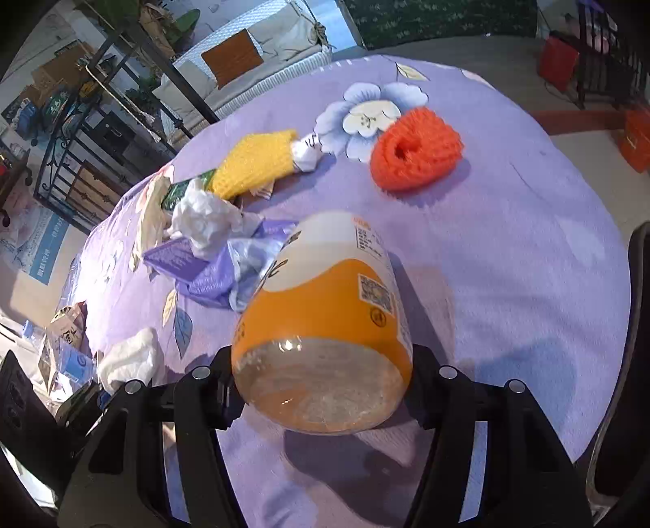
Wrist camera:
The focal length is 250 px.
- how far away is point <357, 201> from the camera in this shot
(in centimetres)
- 20.6 cm
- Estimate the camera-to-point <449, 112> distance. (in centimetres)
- 19.6 cm
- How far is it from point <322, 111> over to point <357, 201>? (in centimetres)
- 15.4 cm
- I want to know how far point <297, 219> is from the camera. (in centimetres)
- 22.3 cm
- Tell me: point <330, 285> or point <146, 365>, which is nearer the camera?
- Point <330, 285>
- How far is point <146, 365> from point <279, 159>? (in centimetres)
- 20.2 cm
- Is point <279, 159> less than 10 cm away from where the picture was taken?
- No
